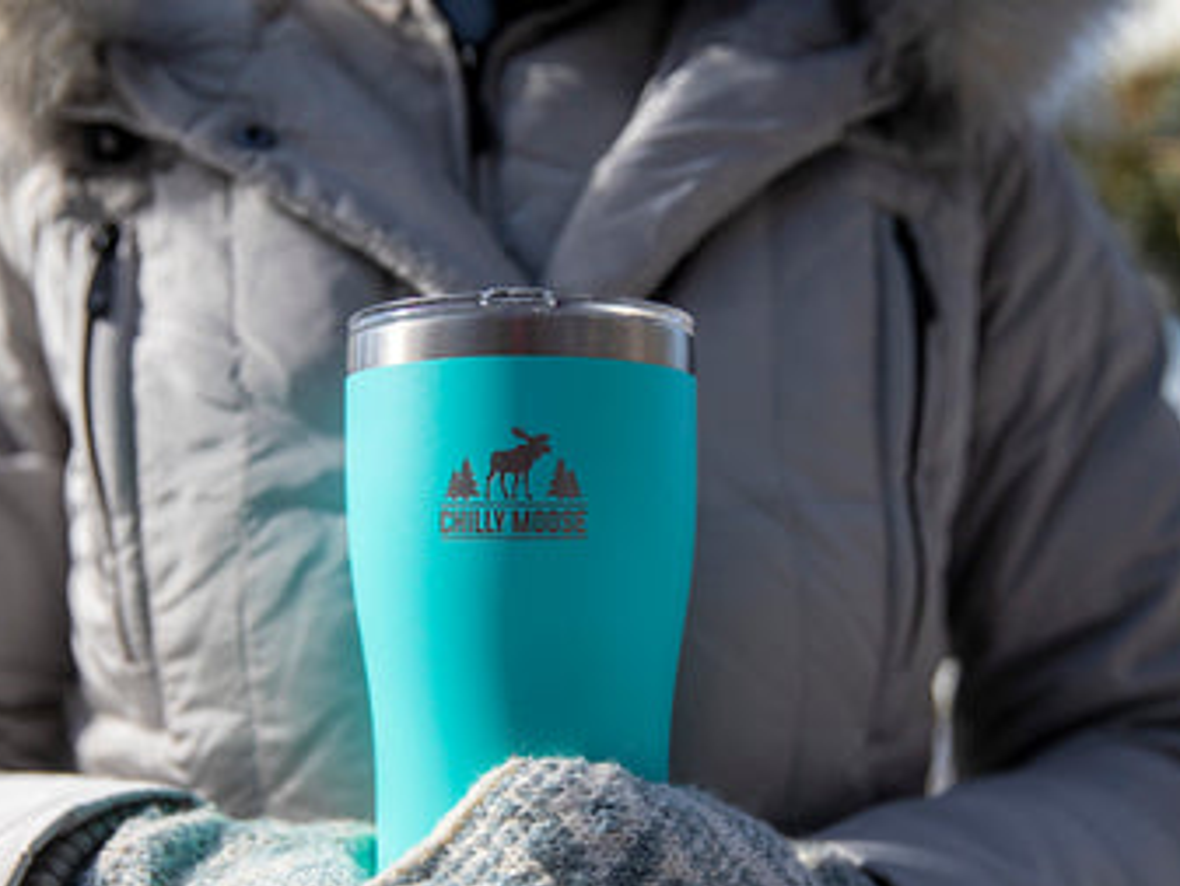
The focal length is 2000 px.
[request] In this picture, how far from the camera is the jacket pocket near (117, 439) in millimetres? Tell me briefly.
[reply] About 654 mm from the camera.
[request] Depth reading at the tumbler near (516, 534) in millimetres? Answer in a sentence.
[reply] I'd say 506 mm.
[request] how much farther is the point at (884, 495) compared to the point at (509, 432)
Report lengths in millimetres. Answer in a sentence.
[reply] Depth difference is 154 mm.
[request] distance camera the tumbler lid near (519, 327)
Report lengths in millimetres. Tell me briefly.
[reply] About 501 mm.
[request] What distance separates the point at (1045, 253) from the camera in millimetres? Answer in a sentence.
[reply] I'd estimate 722 mm.
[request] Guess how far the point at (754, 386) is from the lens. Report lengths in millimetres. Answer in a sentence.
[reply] That's 640 mm.
